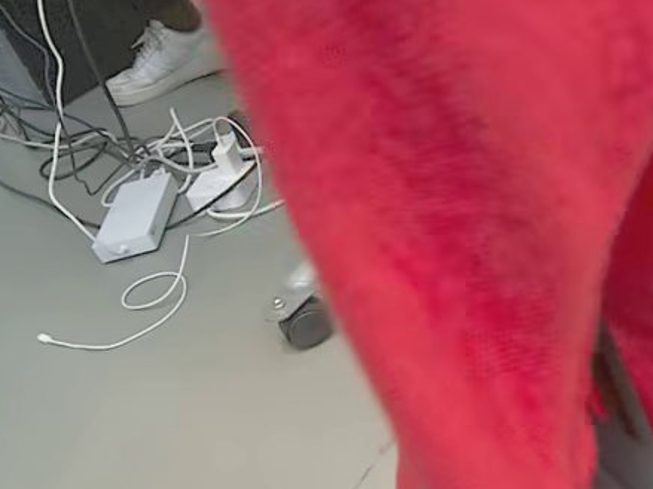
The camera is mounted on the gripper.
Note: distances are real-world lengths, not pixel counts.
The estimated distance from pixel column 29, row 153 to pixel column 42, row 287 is 0.59 m.
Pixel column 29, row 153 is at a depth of 1.79 m.
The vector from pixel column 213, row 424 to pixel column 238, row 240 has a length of 0.39 m.
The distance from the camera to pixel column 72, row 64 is 1.83 m.
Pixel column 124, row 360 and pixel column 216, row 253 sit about 0.22 m from each other.
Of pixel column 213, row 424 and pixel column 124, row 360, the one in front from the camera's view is pixel column 213, row 424.
